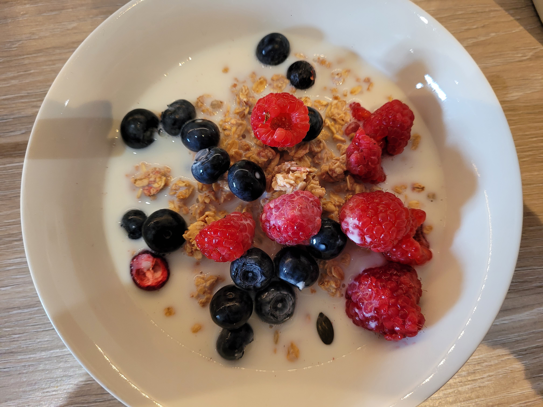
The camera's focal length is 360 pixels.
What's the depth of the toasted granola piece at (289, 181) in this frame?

11.4 cm.

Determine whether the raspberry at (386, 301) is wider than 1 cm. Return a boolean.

True

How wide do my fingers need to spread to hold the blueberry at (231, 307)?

1.4 cm.

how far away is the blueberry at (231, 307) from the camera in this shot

11.0 cm.

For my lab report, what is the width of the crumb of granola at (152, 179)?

1.2 cm.

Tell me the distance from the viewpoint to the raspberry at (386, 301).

10.7 cm.

